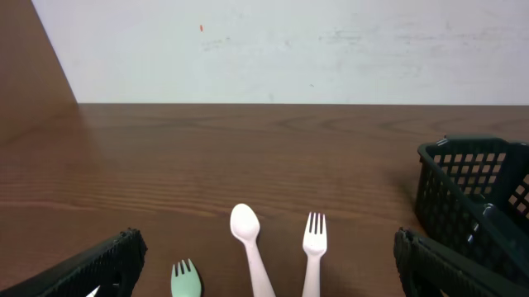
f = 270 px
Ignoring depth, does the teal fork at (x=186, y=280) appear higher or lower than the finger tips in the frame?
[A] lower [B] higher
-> A
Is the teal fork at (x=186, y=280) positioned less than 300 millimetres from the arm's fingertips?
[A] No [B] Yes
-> B
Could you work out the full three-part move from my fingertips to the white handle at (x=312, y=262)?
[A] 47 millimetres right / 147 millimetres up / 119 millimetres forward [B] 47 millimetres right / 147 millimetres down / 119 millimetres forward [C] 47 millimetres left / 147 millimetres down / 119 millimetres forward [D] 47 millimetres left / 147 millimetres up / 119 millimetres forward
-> B
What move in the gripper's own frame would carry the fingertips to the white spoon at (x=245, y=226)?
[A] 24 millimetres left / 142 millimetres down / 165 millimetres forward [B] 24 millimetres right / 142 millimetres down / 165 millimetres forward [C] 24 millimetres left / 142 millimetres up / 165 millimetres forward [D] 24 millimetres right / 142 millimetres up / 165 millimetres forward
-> A
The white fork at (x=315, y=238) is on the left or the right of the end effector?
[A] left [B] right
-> B
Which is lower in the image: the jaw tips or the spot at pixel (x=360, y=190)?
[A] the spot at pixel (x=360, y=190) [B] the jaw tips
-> B
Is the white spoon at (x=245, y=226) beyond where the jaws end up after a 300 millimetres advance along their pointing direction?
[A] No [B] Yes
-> A
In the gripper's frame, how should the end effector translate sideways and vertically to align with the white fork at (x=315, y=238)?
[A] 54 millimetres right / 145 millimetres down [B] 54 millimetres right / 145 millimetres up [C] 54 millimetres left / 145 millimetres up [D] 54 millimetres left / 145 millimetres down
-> A
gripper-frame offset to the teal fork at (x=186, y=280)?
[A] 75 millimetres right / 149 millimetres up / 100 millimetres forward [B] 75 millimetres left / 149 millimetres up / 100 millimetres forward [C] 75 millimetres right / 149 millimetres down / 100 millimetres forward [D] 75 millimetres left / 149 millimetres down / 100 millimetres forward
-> D
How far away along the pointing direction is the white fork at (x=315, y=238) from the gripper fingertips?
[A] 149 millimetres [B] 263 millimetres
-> A
